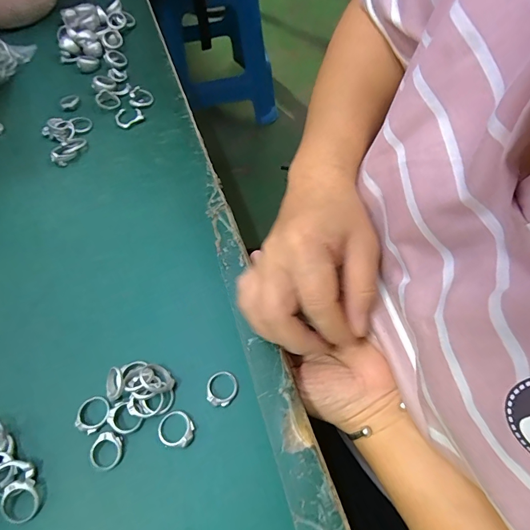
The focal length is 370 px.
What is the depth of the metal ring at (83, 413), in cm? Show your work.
Opposite edges: (102, 396), (83, 432)
Real span ≈ 2.6 cm
Apparent span = sqrt((102 - 83)^2 + (432 - 396)^2) = 41 px
Depth = focal length * real span / apparent span = 370 * 2.6 / 41 = 23.5 cm
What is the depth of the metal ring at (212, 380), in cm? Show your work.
Opposite edges: (222, 371), (222, 407)
Real span ≈ 2.4 cm
Apparent span = 407 - 371 = 36 px
Depth = focal length * real span / apparent span = 370 * 2.4 / 36 = 24.7 cm
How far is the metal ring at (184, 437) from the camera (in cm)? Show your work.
Opposite edges: (175, 410), (175, 447)
Real span ≈ 2.3 cm
Apparent span = 447 - 410 = 37 px
Depth = focal length * real span / apparent span = 370 * 2.3 / 37 = 23.0 cm
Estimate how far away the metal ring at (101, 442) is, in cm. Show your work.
Opposite edges: (106, 431), (106, 471)
Real span ≈ 2.4 cm
Apparent span = 471 - 431 = 40 px
Depth = focal length * real span / apparent span = 370 * 2.4 / 40 = 22.2 cm
